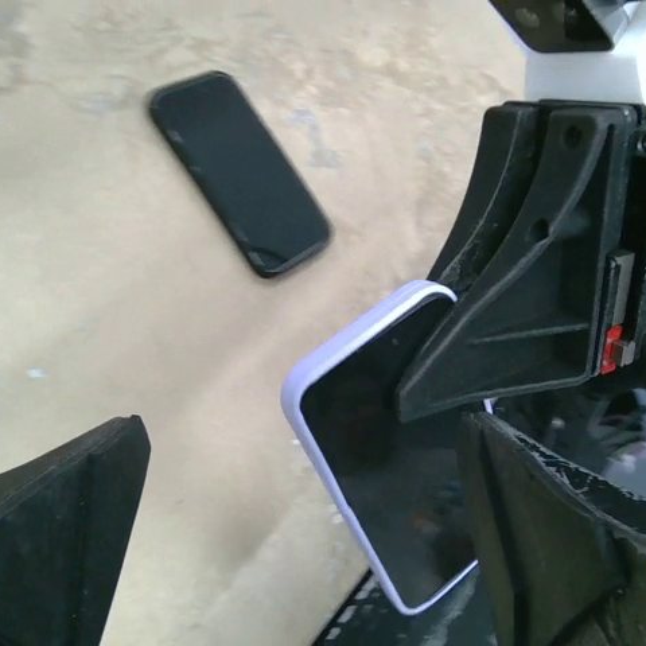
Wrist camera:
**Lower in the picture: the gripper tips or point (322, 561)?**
point (322, 561)

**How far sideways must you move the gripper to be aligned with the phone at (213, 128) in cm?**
7.7 left

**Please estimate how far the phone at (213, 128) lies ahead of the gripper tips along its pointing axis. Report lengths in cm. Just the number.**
29.7

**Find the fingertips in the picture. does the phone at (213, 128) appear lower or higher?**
higher

